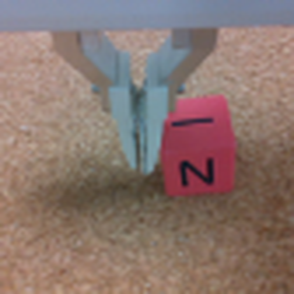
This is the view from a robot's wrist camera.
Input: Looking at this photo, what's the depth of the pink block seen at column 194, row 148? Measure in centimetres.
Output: I'd say 16.5 cm.
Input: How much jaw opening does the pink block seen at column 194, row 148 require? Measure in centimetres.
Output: It's about 3.1 cm across.
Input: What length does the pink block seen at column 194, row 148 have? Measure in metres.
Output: My estimate is 0.046 m.
